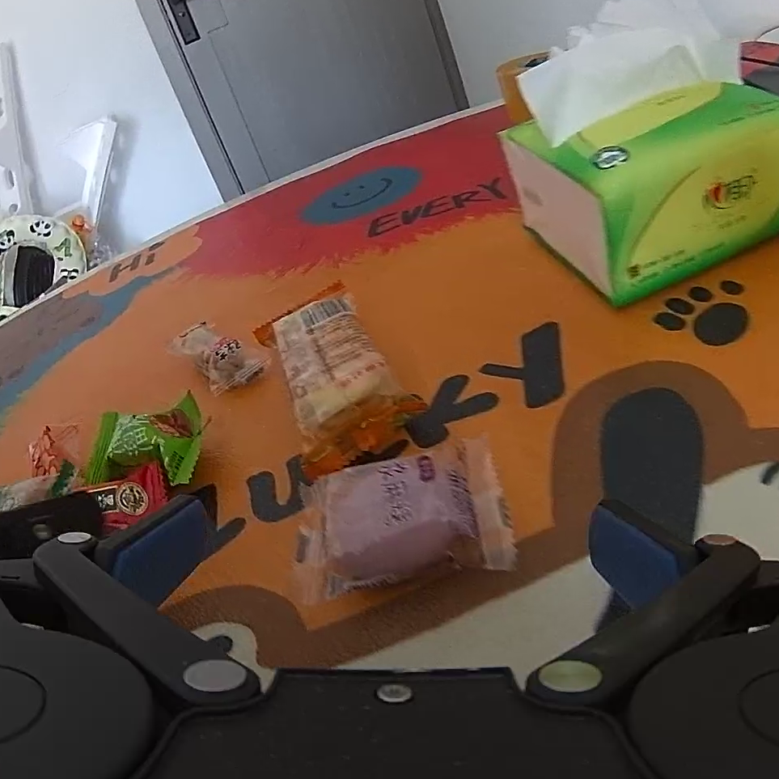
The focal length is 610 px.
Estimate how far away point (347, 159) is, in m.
0.533
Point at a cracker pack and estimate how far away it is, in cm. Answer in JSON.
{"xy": [337, 366], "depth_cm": 23.3}
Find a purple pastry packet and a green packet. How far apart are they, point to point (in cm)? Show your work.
Purple pastry packet: pixel (400, 519), depth ≈ 16.4 cm
Green packet: pixel (151, 438), depth ≈ 23.2 cm
Difference across the image ≈ 10.2 cm
Depth difference = 23.2 - 16.4 = 6.8 cm
Straight-line distance = sqrt(difference across the image^2 + depth difference^2) = sqrt(10.2^2 + 6.8^2) = 12.3 cm
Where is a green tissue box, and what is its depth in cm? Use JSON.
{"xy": [676, 188], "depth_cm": 21.3}
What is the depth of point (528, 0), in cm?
114.5
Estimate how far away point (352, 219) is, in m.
0.411
